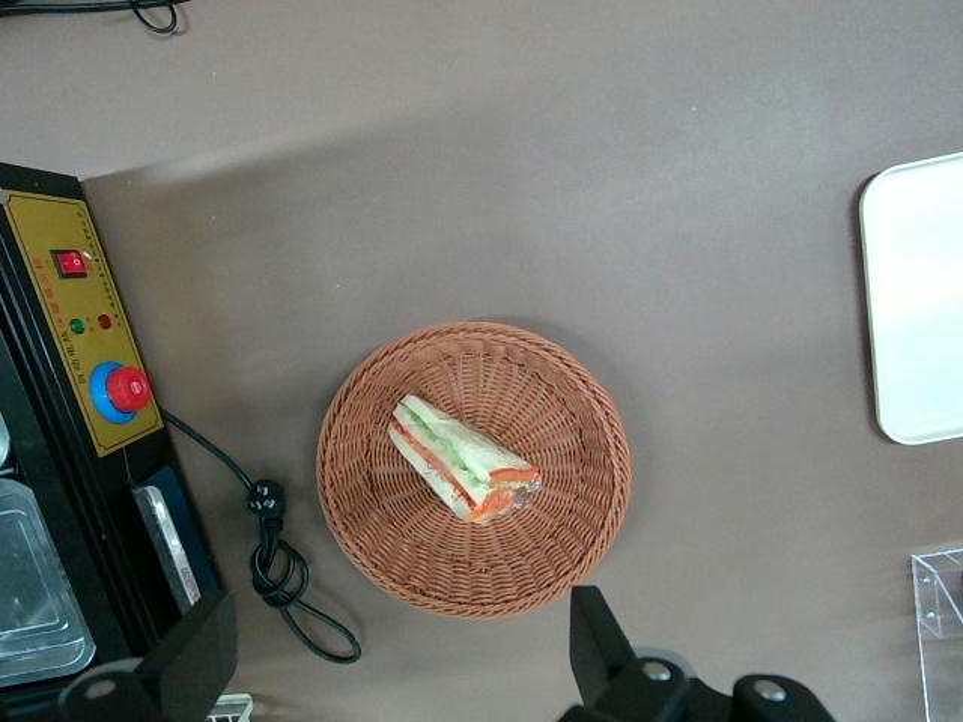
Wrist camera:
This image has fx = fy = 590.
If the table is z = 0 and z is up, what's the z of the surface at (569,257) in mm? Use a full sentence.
Measured up from the table, the surface at (569,257) is at 0 millimetres.

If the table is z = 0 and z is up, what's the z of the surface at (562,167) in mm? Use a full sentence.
Measured up from the table, the surface at (562,167) is at 0 millimetres.

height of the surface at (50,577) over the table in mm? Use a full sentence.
Measured up from the table, the surface at (50,577) is at 133 millimetres.

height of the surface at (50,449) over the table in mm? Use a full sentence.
Measured up from the table, the surface at (50,449) is at 169 millimetres.

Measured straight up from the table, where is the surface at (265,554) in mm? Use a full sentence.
Measured up from the table, the surface at (265,554) is at 37 millimetres.

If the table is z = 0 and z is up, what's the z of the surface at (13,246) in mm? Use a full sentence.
Measured up from the table, the surface at (13,246) is at 142 millimetres.

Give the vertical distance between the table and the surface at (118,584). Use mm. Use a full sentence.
Relative to the table, the height of the surface at (118,584) is 150 millimetres.

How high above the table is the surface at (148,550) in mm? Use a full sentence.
Measured up from the table, the surface at (148,550) is at 108 millimetres.

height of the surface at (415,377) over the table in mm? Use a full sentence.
Relative to the table, the height of the surface at (415,377) is 22 millimetres.

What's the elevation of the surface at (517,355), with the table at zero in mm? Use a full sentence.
Measured up from the table, the surface at (517,355) is at 40 millimetres.

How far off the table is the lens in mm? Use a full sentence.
The camera is 565 millimetres above the table.

